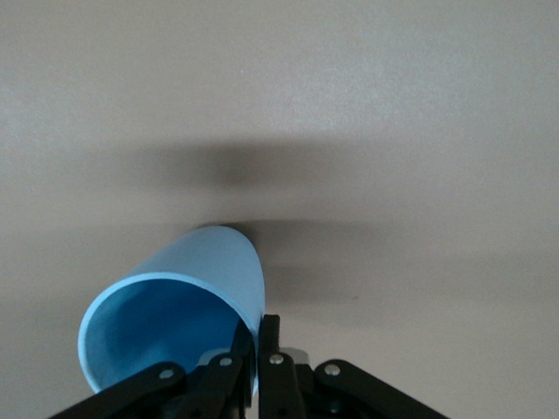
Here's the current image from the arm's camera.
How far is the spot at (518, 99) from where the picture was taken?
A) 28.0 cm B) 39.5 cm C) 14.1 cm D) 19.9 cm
D) 19.9 cm
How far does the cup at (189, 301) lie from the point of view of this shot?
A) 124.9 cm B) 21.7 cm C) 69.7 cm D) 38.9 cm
B) 21.7 cm
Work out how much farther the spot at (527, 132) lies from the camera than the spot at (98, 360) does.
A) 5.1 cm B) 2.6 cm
A) 5.1 cm
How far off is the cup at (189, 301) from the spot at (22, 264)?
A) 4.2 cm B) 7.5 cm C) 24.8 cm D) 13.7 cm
D) 13.7 cm
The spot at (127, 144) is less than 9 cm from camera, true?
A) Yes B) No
B) No
